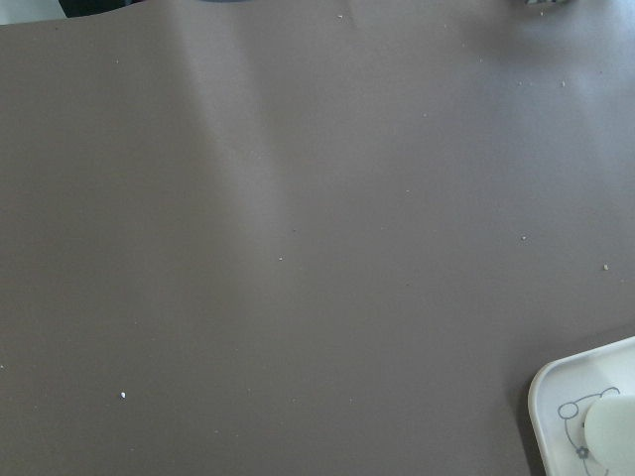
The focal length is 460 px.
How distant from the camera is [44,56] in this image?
333 millimetres

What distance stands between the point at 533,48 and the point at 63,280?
436 millimetres

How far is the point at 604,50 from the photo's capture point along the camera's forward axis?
441mm

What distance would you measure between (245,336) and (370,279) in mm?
102

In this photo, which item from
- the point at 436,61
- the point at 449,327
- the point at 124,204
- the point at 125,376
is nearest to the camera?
the point at 125,376

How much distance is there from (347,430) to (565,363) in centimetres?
18.3

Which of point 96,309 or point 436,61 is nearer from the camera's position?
point 96,309

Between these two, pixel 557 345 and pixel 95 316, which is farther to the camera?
pixel 557 345

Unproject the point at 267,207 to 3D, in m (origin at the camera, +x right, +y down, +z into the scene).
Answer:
(-0.038, -0.025, 0.345)

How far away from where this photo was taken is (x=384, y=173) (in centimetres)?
37.0

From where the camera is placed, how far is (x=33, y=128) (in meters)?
0.32

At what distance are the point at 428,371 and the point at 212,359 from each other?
0.16 m

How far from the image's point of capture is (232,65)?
36.1 cm

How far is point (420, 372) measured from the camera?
34.5cm

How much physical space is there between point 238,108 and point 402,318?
20.4 centimetres

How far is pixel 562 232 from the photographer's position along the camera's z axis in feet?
1.29

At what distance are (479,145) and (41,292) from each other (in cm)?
35.2

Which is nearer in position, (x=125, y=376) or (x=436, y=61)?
(x=125, y=376)

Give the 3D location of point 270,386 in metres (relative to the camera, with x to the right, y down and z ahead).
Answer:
(-0.033, 0.102, 0.322)

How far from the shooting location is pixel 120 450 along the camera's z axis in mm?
296

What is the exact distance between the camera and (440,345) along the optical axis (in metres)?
0.35

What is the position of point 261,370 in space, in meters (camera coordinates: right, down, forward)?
(-0.040, 0.091, 0.323)

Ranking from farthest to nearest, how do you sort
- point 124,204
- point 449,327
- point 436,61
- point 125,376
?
point 436,61, point 449,327, point 124,204, point 125,376
